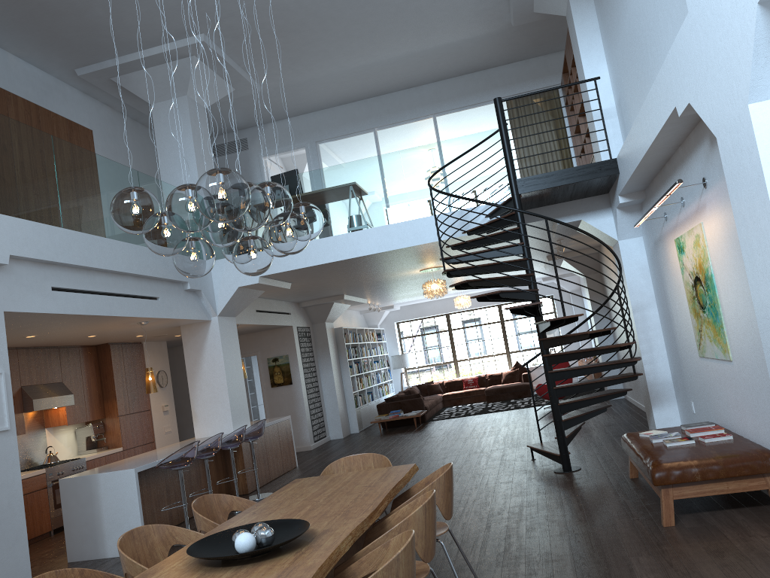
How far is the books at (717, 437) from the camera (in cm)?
552.4
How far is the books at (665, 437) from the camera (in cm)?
587.5
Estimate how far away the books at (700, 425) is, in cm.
615.5
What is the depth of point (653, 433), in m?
6.18
